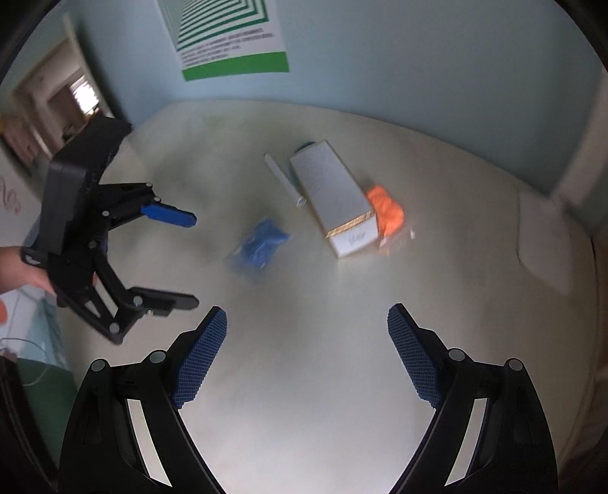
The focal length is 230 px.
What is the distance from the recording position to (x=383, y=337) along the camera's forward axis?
0.21m

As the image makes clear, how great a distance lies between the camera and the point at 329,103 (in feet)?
1.39

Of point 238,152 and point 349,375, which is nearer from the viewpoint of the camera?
point 349,375

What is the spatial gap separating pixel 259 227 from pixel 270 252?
3.6 centimetres

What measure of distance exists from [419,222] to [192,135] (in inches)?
20.38

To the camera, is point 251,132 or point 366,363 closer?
point 366,363

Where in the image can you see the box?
[334, 198]

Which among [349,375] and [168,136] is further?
[168,136]

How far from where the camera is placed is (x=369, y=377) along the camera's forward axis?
0.19m

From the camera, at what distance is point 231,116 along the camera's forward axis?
0.48 m

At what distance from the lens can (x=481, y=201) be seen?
270 mm

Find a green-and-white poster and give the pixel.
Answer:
(232, 38)

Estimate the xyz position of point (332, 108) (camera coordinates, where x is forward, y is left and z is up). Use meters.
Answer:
(0.432, -0.056, 0.299)

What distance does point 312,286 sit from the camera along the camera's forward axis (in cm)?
24.6

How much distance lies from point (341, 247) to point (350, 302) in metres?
0.06

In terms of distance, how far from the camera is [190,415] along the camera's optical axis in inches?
7.37

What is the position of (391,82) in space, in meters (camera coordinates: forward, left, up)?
(0.305, -0.147, 0.285)

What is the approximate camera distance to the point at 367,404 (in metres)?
0.18

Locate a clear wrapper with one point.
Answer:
[386,213]

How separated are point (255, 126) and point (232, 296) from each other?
14.00 inches
